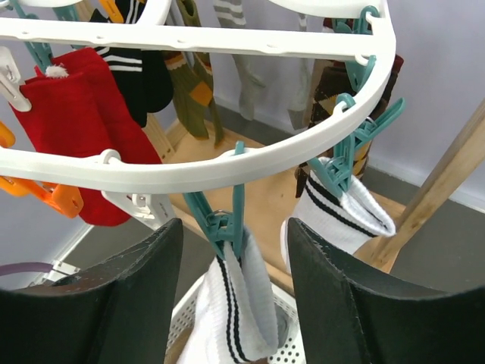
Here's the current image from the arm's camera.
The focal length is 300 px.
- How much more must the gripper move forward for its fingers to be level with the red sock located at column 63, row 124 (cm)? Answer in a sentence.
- To be level with the red sock located at column 63, row 124, the gripper must still advance 12.7 centimetres.
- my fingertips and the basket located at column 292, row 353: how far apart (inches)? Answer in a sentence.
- The basket located at column 292, row 353 is located 17.4 inches from the end effector's fingertips.
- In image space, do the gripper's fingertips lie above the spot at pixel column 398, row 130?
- No.
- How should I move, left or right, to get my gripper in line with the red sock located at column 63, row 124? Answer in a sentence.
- To line up with the red sock located at column 63, row 124, the gripper must shift left.
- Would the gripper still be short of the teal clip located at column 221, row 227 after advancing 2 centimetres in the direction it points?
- No.
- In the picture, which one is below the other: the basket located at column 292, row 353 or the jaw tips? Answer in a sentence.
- In the picture, the basket located at column 292, row 353 is below the jaw tips.
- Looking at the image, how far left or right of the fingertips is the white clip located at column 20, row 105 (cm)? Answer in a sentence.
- For the fingers to line up with the white clip located at column 20, row 105, the hand should shift 17.3 centimetres to the left.
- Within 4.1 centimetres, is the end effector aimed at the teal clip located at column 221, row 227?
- Yes.
